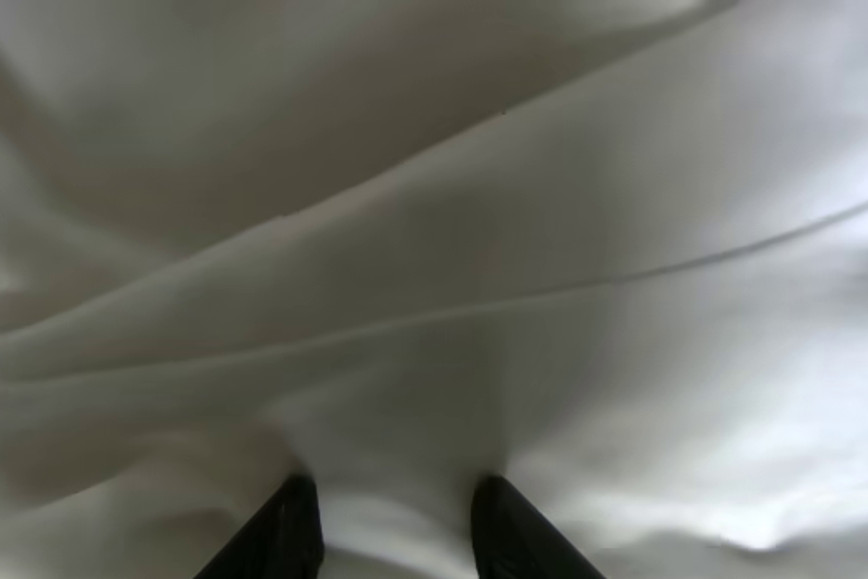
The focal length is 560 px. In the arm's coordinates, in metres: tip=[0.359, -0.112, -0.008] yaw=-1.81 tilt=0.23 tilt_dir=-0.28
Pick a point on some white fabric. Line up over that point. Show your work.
White fabric: at (404, 245)
Going straight down, the gripper lands at: (390, 497)
Offset right in the picture ≈ 0.001 m
Offset up in the picture ≈ 0.045 m
Picture right, in the arm's axes = (cos(yaw), sin(yaw)) = (cos(-1.81), sin(-1.81)) = (-0.237, -0.972)
Picture up, in the arm's axes = (-sin(yaw), cos(yaw)) = (0.972, -0.237)
Move = offset right × picture right + offset up × picture up = 0.001 × (-0.237, -0.972) + 0.045 × (0.972, -0.237) = (0.044, -0.012) m
New position = tip + move = (0.359, -0.112) + (0.044, -0.012) = (0.403, -0.124) m
Length of the move = √(0.044² + (-0.012)²) = 0.046 m
Lined up to begin with (within 0.02 m)? 0.046 ≥ 0.02, so no
